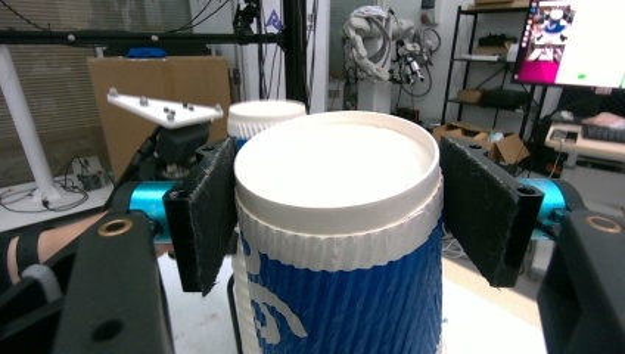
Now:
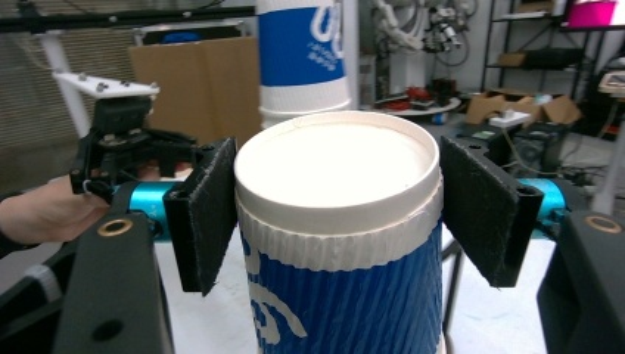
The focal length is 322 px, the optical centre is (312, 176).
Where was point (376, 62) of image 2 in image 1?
[345, 87]
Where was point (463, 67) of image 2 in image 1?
[426, 98]
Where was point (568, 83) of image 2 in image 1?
[517, 123]
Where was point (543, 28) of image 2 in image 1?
[497, 70]
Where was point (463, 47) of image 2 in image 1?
[426, 80]
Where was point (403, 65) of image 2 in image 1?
[370, 93]
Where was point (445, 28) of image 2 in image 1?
[411, 62]
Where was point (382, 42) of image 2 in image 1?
[351, 69]
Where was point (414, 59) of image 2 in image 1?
[381, 88]
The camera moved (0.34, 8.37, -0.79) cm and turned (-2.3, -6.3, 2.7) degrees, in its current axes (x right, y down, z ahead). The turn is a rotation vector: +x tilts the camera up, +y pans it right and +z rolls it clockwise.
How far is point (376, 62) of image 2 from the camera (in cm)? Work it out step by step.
Match in image 1: (345, 87)
Lens distortion: small
Without the rotation = (345, 87) rotated by (2.3, 6.3, -2.7) degrees = (377, 69)
Shift in y = 69 - 62 = 7 px, too small to triangulate
Estimated depth ≈ 324.3 cm
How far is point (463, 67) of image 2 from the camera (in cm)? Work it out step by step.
Match in image 1: (426, 98)
Lens distortion: small
Without the rotation = (426, 98) rotated by (2.3, 6.3, -2.7) degrees = (465, 74)
Shift in y = 74 - 67 = 7 px, too small to triangulate
Estimated depth ≈ 334.1 cm
